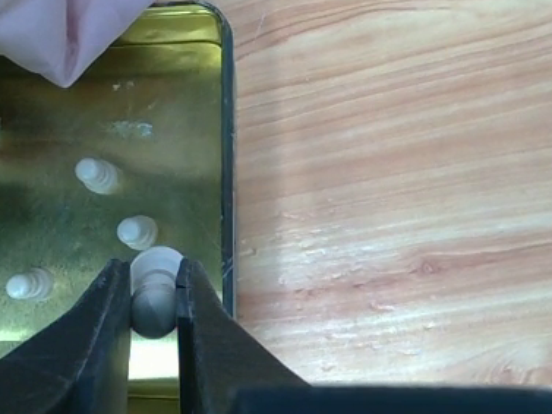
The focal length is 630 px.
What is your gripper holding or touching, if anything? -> A small white rounded object
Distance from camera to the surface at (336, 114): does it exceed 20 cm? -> Yes.
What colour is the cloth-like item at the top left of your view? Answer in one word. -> Pink
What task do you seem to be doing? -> Picking up or placing a small white object in a shiny metal container.
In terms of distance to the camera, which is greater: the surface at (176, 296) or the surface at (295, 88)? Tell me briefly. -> The surface at (295, 88) is further away.
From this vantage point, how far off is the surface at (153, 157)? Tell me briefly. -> It's roughly 29.8 cm from the lens.
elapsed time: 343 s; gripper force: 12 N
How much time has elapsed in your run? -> 343 s
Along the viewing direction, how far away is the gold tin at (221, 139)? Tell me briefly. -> Approximately 29.4 cm.
